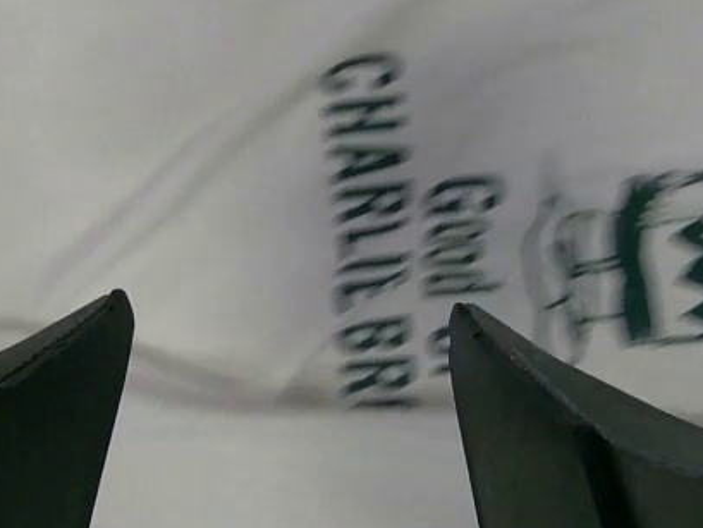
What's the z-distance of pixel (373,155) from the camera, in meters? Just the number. 0.273
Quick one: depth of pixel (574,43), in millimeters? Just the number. 264
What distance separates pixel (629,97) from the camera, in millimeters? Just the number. 269
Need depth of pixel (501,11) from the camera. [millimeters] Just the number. 261
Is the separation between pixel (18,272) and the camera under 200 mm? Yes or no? No
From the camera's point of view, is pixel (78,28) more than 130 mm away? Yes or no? Yes
